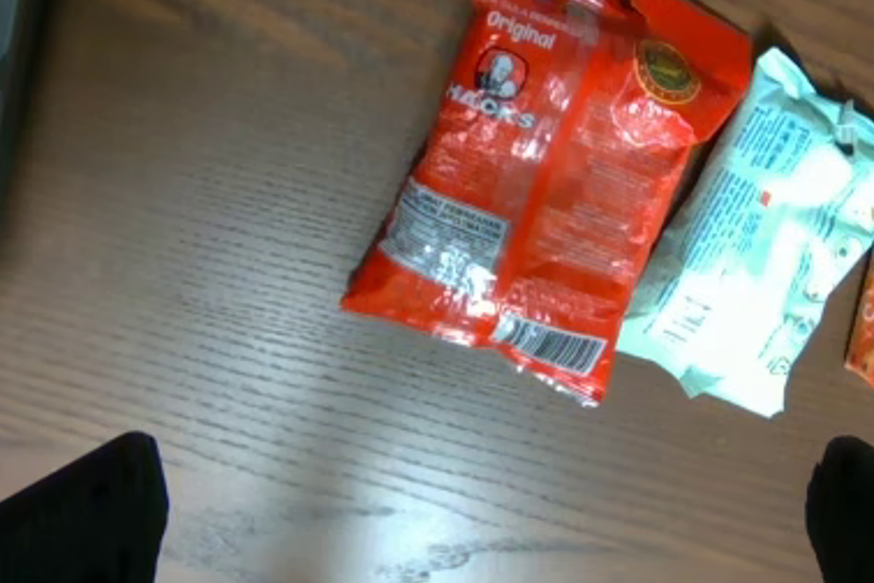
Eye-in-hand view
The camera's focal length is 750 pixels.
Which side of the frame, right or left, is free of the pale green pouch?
Left
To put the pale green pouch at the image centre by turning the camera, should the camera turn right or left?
Right
